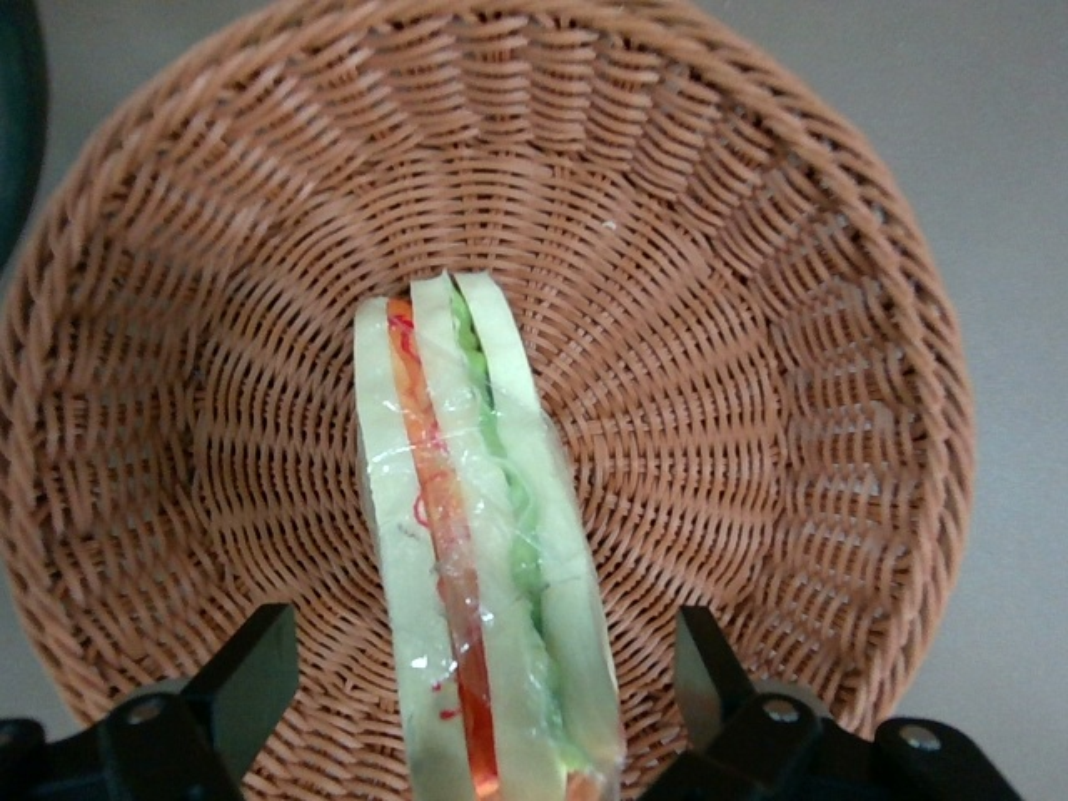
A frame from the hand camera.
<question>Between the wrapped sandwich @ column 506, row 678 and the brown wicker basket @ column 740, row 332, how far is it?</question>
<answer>Close to 14.6 cm.</answer>
